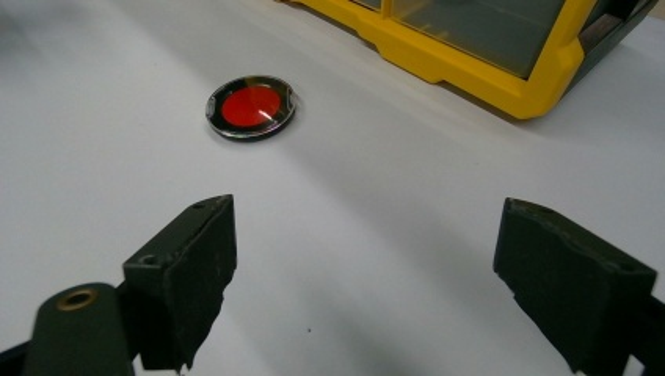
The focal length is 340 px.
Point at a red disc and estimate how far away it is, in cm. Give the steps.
Location: (250, 107)
Edges: (221, 106), (278, 106)
Size in pixels = 278 − 221 = 57 px
Real size ≈ 4.0 cm
Depth = focal length × real size ÷ size in pixels = 340 × 4.0 ÷ 57 = 23.9 cm
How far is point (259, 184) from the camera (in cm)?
20.4
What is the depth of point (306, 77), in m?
0.261
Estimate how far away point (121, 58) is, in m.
0.294
